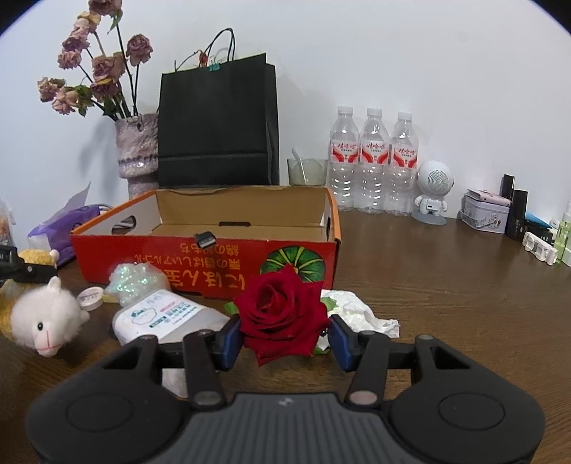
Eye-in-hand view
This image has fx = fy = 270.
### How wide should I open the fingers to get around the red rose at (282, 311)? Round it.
4 cm

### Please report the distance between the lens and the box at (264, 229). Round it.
44 cm

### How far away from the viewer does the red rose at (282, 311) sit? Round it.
12 cm

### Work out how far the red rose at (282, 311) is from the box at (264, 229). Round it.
33 cm

